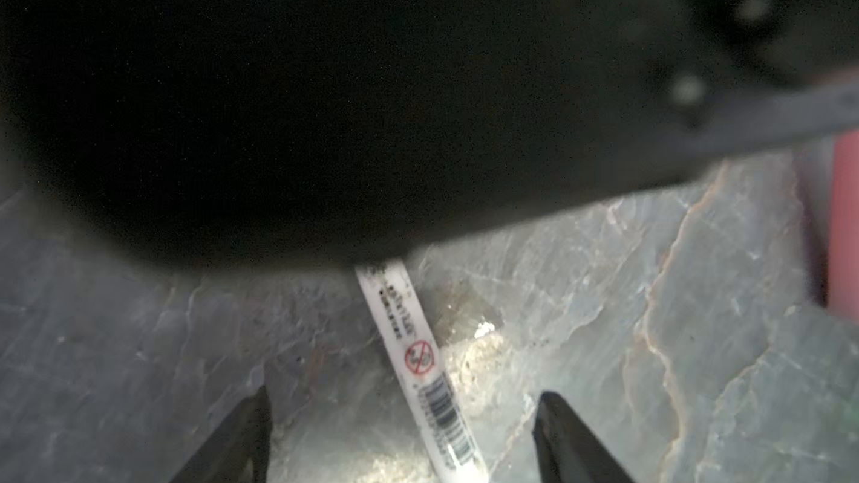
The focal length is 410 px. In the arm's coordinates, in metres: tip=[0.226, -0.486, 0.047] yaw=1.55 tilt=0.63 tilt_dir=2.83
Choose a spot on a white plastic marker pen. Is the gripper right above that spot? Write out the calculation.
White plastic marker pen: pixel (388, 287)
Where the gripper would land: (368, 382)
Error right in the picture ~ 0.005 m
Error up in the picture ~ 0.026 m
Picture right, in the arm's axes = (cos(yaw), sin(yaw)) = (cos(1.55), sin(1.55)) = (0.021, 1.000)
Picture up, in the arm's axes = (-sin(yaw), cos(yaw)) = (-1.000, 0.021)
Move = error right * picture right + error up * picture up = 0.005 * (0.021, 1.000) + 0.026 * (-1.000, 0.021) = (-0.026, 0.006) m
New position = tip + move = (0.226, -0.486) + (-0.026, 0.006) = (0.200, -0.480) m
Distance to move = sqrt((-0.026)**2 + 0.006**2) = 0.027 m
Lined up (within 0.02 m)? 0.027 >= 0.02, so no
